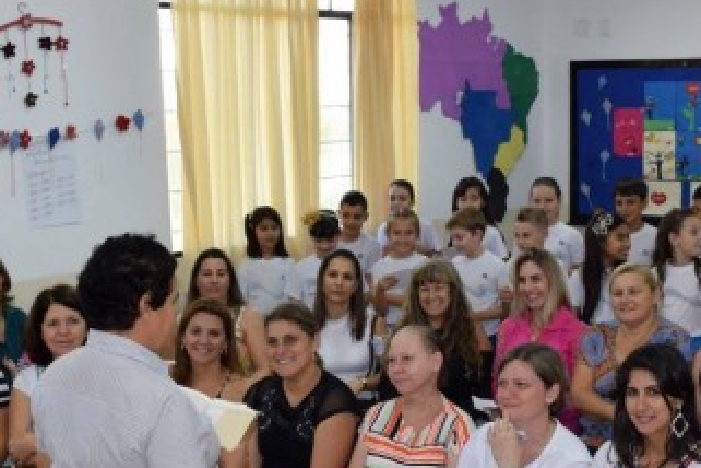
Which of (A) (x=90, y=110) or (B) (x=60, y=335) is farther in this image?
(A) (x=90, y=110)

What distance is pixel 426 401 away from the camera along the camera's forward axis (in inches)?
153

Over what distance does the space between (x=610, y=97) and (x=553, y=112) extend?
0.49 metres

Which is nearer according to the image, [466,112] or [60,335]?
[60,335]

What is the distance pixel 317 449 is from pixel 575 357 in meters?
1.29

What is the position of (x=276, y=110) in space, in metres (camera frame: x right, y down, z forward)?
(-0.39, -0.66, 7.35)

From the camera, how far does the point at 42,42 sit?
6383 millimetres

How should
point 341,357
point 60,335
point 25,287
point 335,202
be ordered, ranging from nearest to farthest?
point 60,335 → point 341,357 → point 25,287 → point 335,202

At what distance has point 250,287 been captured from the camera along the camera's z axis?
22.3 feet

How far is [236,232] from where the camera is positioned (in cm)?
716

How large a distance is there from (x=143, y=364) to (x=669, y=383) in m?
1.41

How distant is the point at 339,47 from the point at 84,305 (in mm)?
5654

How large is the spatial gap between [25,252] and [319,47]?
2315mm

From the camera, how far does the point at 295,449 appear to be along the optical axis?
13.4 feet

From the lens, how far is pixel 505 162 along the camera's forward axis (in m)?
9.22

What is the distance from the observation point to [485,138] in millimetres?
9005

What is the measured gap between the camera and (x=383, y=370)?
17.2 feet

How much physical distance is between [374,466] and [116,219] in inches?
125

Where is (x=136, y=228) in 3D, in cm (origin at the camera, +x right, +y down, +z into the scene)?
(-106, -2, 682)

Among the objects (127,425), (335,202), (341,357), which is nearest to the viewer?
(127,425)

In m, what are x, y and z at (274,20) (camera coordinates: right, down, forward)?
(-0.40, -1.14, 7.37)

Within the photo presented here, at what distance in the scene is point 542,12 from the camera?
31.2 ft

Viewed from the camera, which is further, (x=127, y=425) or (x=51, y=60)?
(x=51, y=60)
